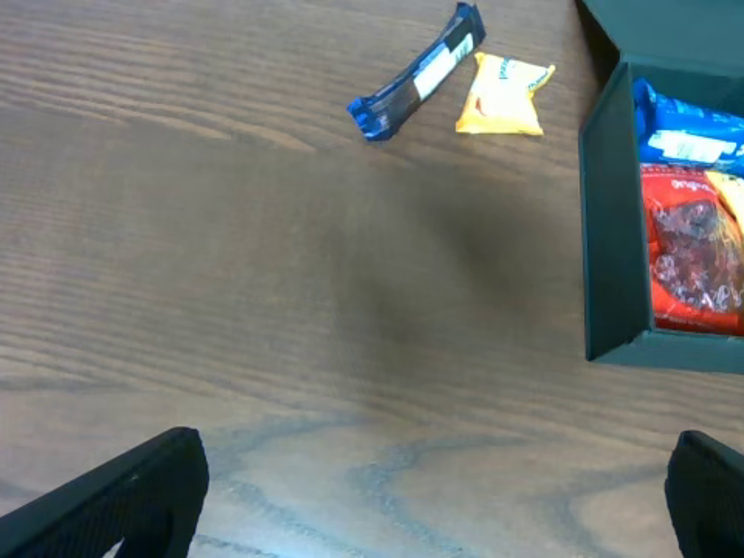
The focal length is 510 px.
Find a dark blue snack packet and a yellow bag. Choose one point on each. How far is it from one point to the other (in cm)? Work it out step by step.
Dark blue snack packet: at (378, 110), depth ≈ 35.4 cm
Yellow bag: at (499, 110), depth ≈ 36.5 cm
Difference in the image plane ≈ 8.7 cm
Depth difference = 36.5 − 35.4 = 1.1 cm
Total distance = √(difference in the image plane² + depth difference²) = √(8.7² + 1.1²) = 8.8 cm
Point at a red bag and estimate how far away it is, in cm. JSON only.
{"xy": [699, 273], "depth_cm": 31.3}
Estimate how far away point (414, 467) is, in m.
0.299
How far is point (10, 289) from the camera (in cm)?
31.5
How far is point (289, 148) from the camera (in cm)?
36.6
